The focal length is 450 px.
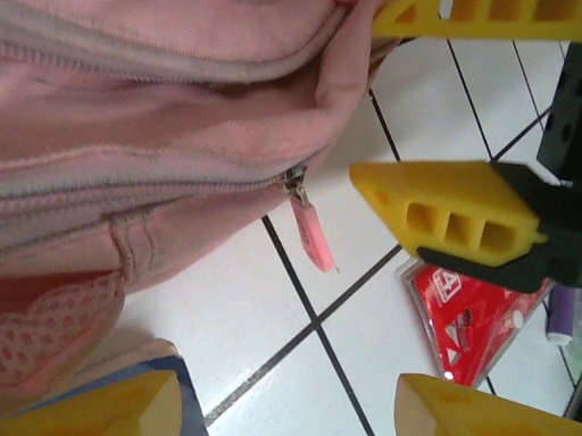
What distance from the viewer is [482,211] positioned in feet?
0.468

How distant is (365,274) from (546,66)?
311 millimetres

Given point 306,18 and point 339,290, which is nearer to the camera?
point 306,18

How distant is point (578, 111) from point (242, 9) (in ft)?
0.390

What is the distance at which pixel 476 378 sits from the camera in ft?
0.860

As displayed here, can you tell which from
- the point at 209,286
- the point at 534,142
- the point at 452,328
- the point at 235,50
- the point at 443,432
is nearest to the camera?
the point at 443,432

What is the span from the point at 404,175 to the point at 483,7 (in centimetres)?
5.9

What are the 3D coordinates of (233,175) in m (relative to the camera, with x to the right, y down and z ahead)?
(-0.014, -0.010, 0.109)

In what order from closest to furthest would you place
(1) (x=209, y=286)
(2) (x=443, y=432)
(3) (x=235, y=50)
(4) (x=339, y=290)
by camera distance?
(2) (x=443, y=432)
(3) (x=235, y=50)
(1) (x=209, y=286)
(4) (x=339, y=290)

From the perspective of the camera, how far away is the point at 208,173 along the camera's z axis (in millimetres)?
106

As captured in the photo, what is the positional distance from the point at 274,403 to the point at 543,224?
120 mm

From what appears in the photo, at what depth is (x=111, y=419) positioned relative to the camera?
0.068 meters

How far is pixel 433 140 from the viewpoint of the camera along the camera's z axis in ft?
0.914

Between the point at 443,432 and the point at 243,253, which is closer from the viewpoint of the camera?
the point at 443,432

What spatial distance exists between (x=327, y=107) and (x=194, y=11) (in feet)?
0.135

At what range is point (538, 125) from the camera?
1.245 ft

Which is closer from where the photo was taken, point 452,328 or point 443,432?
point 443,432

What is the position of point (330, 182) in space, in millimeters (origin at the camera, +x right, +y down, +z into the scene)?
(19, -17, 218)

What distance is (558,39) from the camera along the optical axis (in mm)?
118

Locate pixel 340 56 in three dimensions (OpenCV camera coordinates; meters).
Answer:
(0.014, -0.046, 0.129)

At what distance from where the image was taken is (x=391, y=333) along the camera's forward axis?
0.231 meters

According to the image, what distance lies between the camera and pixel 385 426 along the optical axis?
21.9cm
